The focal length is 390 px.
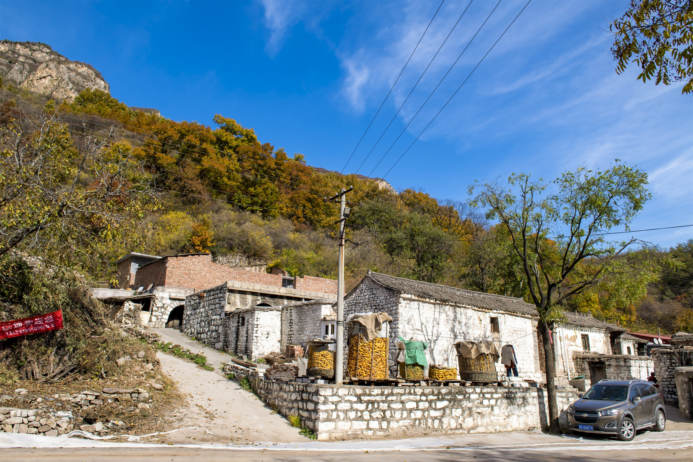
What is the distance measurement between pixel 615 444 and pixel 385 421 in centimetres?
575

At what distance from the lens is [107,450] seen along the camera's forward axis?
654 cm

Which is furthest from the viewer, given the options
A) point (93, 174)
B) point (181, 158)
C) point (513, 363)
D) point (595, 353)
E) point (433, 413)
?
point (181, 158)

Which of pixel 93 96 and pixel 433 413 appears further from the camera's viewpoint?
pixel 93 96

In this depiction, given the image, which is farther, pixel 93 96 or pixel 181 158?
pixel 93 96

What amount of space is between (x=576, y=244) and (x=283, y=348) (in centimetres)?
1241

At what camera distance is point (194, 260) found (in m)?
22.7

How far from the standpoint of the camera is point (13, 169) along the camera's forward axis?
8125 millimetres

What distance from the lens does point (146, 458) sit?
6.09m

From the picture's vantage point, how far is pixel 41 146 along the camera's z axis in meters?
8.70

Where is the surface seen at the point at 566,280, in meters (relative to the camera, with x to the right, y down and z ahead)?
(9.33, 2.08, 16.44)

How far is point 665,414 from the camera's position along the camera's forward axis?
43.9ft

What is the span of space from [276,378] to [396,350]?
5.93m

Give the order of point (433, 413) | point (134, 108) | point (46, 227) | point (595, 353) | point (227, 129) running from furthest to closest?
point (134, 108) > point (227, 129) > point (595, 353) > point (433, 413) > point (46, 227)

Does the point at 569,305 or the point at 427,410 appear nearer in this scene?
the point at 427,410

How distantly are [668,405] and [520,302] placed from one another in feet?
25.7

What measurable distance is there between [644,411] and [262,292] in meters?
15.0

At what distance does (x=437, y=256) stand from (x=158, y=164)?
26.3 metres

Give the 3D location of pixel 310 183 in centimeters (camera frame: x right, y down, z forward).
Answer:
(-399, -533, 4334)

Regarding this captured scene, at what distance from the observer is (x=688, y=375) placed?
15.0 meters

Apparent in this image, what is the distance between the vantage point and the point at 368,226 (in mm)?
40219

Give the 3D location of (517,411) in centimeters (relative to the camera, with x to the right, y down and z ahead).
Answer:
(499, 525, 1133)

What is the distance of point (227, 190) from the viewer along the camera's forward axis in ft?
123
